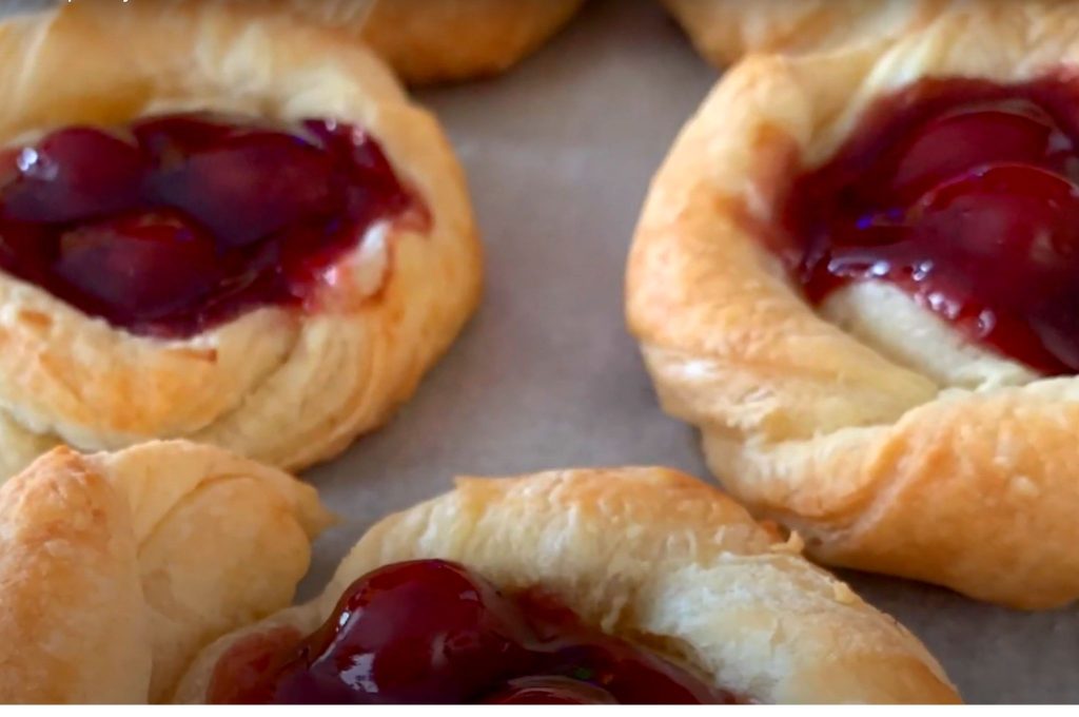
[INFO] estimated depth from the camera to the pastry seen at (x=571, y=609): 20 cm
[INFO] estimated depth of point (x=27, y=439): 24 cm
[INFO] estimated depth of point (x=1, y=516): 19 cm
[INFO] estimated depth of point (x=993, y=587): 22 cm
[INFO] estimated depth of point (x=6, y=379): 23 cm
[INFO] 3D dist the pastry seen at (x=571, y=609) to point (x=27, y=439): 8 cm
